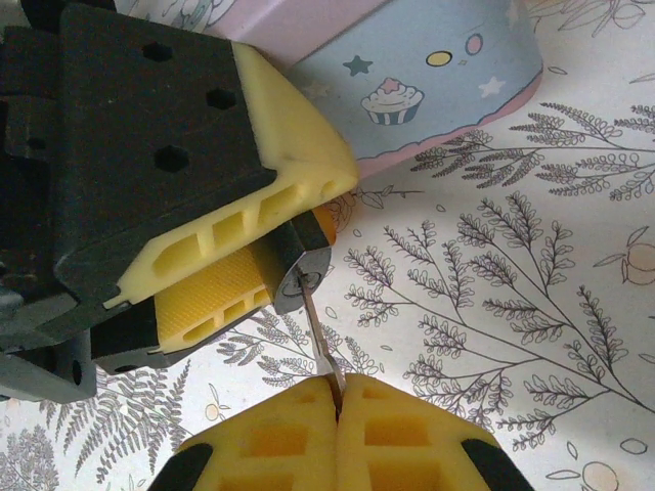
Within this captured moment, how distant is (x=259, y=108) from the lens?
7.7 centimetres

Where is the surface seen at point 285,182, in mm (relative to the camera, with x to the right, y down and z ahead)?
(-9, -12, 78)

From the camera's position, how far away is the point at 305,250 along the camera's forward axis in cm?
9.2

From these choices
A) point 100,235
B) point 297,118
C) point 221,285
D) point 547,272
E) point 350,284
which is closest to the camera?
point 100,235

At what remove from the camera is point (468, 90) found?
0.354ft

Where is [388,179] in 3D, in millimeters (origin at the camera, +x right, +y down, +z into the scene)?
(26, -29, 176)

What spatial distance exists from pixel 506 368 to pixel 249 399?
0.115m

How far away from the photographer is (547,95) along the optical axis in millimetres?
151

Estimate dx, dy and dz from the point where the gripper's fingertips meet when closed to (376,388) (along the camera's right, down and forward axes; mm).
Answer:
(8, -6, -12)

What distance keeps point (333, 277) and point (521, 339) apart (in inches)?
3.12

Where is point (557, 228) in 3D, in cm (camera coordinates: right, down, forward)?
(8.0, -0.6, 14.0)

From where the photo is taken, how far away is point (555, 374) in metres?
0.131

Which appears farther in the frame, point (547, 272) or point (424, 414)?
point (547, 272)

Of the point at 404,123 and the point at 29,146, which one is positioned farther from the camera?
the point at 404,123

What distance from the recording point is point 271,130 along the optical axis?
0.074m

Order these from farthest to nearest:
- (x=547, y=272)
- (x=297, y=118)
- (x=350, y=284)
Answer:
1. (x=350, y=284)
2. (x=547, y=272)
3. (x=297, y=118)

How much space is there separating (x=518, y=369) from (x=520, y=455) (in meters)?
0.027

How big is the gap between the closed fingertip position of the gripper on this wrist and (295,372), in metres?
0.089

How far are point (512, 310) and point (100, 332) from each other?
130 millimetres

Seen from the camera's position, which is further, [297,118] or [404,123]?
[404,123]

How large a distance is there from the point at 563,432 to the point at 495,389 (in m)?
0.023

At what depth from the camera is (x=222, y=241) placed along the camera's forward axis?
8.1cm

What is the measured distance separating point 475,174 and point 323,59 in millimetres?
87

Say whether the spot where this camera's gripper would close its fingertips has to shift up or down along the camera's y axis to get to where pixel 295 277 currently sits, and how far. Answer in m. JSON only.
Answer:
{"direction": "up", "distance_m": 0.027}

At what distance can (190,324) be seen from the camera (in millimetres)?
105

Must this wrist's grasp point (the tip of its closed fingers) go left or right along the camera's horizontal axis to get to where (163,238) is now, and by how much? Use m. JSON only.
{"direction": "left", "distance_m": 0.029}

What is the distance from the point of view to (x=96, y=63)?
0.071 m
